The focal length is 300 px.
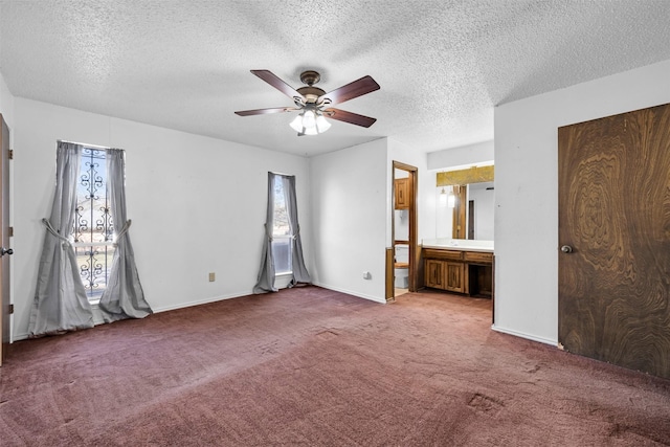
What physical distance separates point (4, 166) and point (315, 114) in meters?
2.76

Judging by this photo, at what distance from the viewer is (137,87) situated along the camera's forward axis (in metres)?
2.74

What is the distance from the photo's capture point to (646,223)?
7.52 feet

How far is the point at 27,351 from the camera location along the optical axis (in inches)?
105

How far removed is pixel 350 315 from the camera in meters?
3.73

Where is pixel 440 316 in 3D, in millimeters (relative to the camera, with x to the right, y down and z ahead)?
(1293, 1145, 3688)

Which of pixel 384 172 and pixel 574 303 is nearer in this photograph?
pixel 574 303

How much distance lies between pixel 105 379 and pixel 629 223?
419cm

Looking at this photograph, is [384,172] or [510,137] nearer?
[510,137]

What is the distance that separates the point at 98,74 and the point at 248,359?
2.70 meters

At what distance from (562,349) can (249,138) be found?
173 inches

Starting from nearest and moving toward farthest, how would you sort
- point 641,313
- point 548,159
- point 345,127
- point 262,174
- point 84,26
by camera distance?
point 84,26 < point 641,313 < point 548,159 < point 345,127 < point 262,174

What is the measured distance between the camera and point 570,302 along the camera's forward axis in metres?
2.66

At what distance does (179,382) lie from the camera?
218 cm

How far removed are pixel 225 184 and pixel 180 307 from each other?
1.82 metres

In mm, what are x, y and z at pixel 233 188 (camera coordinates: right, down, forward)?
(-1547, -529, 4594)

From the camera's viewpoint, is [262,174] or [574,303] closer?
[574,303]

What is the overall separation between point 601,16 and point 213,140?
425cm

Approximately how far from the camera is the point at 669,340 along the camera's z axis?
7.20 feet

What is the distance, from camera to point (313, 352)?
268 centimetres

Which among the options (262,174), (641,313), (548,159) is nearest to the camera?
(641,313)

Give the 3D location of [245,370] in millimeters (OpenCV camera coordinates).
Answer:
(-702, 1150, 2354)

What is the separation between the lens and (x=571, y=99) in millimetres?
2709
